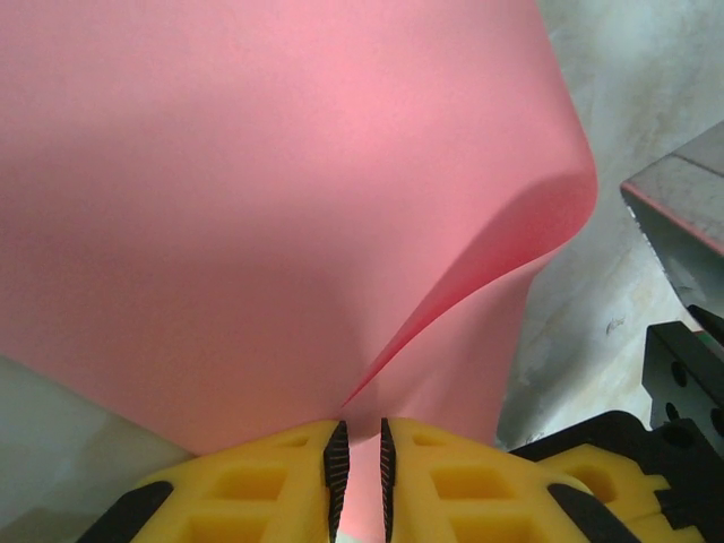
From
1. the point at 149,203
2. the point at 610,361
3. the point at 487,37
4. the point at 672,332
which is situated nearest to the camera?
the point at 149,203

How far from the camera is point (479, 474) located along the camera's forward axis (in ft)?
0.232

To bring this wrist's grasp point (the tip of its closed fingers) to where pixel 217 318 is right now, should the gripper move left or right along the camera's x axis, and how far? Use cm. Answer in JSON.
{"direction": "left", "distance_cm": 2.2}

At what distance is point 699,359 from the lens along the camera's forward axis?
4.35 inches

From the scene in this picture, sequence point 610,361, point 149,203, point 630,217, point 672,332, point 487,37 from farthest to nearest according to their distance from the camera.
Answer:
1. point 610,361
2. point 630,217
3. point 672,332
4. point 487,37
5. point 149,203

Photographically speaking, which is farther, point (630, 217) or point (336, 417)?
point (630, 217)

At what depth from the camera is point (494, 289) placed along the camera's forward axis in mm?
110

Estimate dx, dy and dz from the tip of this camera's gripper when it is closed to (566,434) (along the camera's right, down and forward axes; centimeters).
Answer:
(5.3, 0.7, 1.9)

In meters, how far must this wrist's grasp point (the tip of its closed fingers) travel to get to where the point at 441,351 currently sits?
0.027

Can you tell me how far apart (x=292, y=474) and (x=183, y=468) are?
17 millimetres

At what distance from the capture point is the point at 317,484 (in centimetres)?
6.7

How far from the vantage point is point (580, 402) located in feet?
0.560

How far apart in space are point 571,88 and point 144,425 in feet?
0.373

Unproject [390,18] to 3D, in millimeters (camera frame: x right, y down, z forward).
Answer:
(6, -41, 70)

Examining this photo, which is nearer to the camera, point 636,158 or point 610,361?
point 636,158

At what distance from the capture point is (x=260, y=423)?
0.262ft

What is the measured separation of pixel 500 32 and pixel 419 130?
27 millimetres

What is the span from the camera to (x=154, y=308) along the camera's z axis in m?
0.062

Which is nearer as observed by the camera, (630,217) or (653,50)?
(653,50)

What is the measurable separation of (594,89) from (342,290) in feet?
0.278

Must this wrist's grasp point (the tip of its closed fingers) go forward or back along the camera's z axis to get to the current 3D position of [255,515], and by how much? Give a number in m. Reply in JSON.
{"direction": "back", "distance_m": 0.036}

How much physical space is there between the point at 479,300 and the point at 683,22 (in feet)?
0.343

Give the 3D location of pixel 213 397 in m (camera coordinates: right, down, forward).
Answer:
(-0.023, 0.020, 0.072)

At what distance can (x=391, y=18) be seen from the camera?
0.231 ft

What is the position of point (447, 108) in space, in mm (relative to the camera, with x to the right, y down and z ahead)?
(17, -31, 83)

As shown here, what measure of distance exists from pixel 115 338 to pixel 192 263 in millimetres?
14

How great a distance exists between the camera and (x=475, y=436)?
5.00 inches
